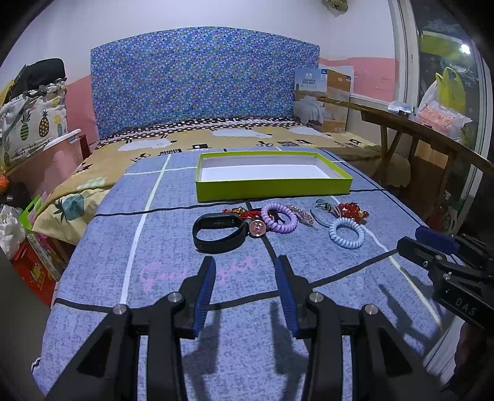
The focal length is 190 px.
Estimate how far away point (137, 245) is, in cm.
19.9
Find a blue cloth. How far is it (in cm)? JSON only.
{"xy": [246, 354], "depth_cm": 11.2}
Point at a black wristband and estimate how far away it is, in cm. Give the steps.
Location: (213, 220)
Edge pixels: (192, 235), (248, 231)
Apparent span = sqrt((248 - 192)^2 + (235 - 231)^2) = 56 px
Real span: about 6.6 cm
Distance = focal length * real span / apparent span = 190 * 6.6 / 56 = 22.4 cm
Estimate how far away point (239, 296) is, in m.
0.155
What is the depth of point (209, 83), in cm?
118.9
